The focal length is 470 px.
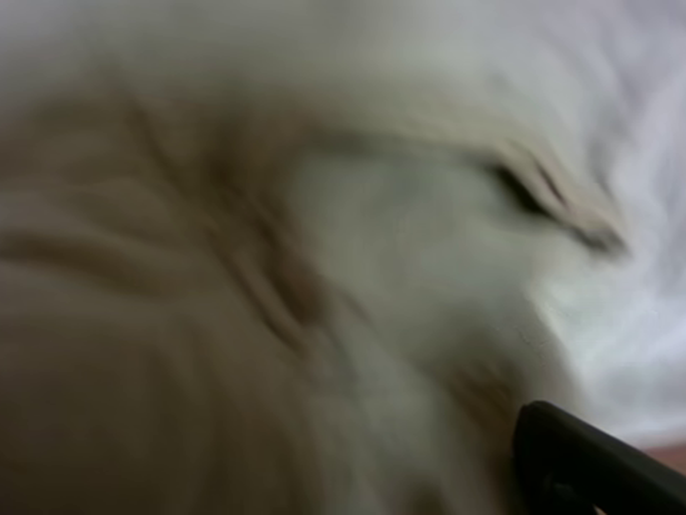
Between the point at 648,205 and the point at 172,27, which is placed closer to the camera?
the point at 172,27

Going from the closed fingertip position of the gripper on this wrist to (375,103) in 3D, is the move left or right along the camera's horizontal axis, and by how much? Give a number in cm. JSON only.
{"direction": "right", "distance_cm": 2.0}

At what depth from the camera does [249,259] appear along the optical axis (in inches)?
6.47

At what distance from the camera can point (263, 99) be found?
0.491ft

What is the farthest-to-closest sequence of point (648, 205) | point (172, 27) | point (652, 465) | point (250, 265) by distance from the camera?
point (648, 205)
point (250, 265)
point (172, 27)
point (652, 465)

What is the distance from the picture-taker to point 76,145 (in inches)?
5.59

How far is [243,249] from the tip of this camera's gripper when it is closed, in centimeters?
8.2

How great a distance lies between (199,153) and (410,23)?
81mm

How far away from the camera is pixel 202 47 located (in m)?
0.140

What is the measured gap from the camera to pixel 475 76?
0.538 ft

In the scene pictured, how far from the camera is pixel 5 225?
14.3 centimetres

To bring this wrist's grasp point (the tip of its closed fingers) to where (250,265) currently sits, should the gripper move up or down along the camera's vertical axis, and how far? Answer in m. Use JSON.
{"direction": "up", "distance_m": 0.032}

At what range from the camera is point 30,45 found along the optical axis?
0.423ft

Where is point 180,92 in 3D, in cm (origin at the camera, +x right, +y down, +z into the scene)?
(-5.2, -5.3, 14.3)

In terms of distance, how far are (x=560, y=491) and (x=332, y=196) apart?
11.0 cm

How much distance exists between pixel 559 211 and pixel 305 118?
10.5cm

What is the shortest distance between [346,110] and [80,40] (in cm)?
8.5

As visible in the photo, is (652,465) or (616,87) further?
(616,87)

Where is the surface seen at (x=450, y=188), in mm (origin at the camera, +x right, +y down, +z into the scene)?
(39, -26, 176)

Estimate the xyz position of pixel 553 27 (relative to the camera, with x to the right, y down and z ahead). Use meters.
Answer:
(0.071, -0.078, 0.164)

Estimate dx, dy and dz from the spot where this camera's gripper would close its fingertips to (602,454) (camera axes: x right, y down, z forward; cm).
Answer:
(4.9, -0.5, -2.1)

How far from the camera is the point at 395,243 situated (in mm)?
176

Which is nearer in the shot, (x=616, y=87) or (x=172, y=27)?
(x=172, y=27)

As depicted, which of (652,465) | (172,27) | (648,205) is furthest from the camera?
(648,205)

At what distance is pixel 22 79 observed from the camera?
0.131 meters

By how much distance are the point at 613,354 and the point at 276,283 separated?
16.2 cm

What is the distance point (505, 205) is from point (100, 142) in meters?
0.147
